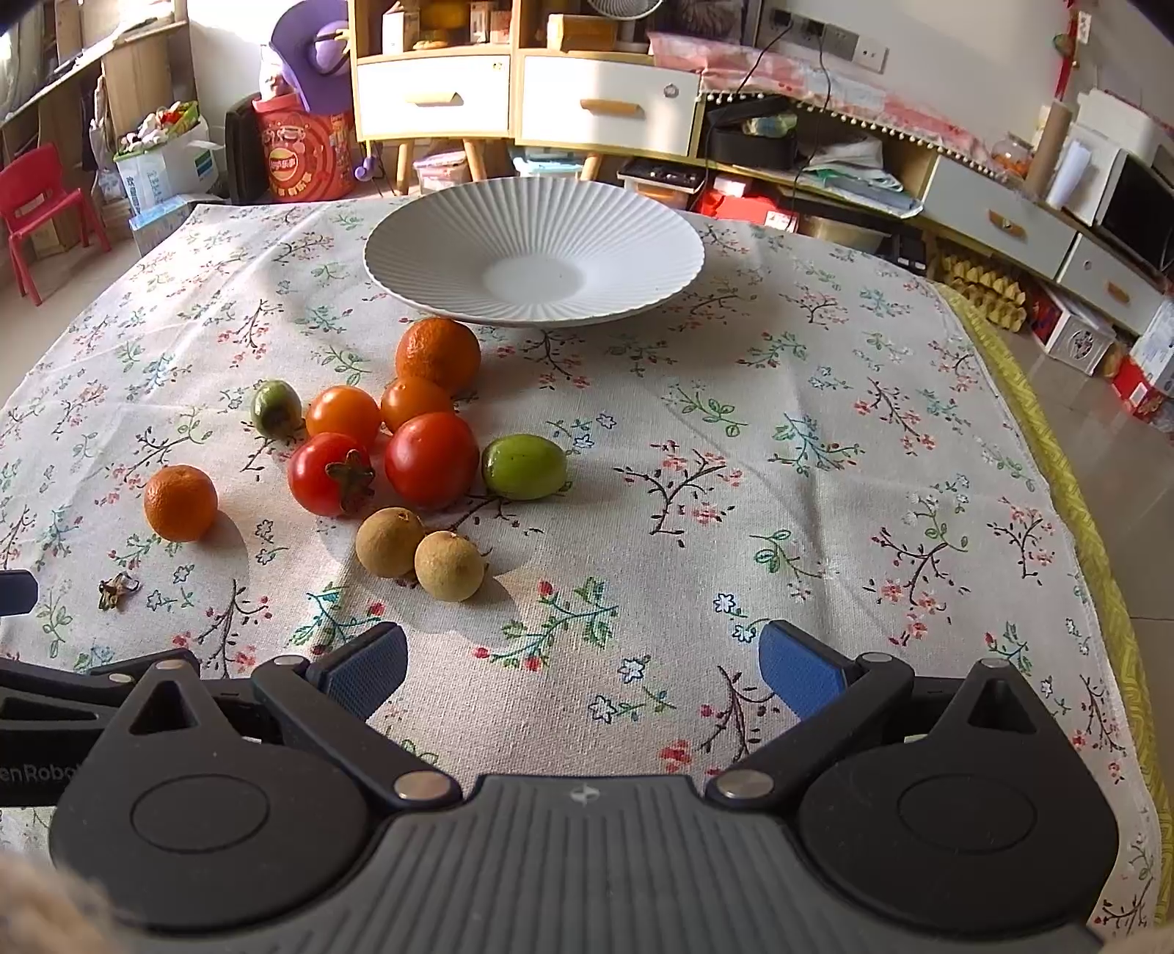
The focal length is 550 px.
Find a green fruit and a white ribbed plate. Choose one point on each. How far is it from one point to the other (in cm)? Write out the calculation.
Green fruit: at (519, 465), depth ≈ 21.0 cm
White ribbed plate: at (540, 253), depth ≈ 35.1 cm
Offset in the image plane ≈ 15.7 cm
Depth offset = 35.1 - 21.0 = 14.1 cm
Straight-line distance = √(offset in the image plane² + depth offset²) = √(15.7² + 14.1²) = 21.1 cm
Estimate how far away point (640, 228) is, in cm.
34.0
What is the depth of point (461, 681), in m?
0.17
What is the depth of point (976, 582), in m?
0.21
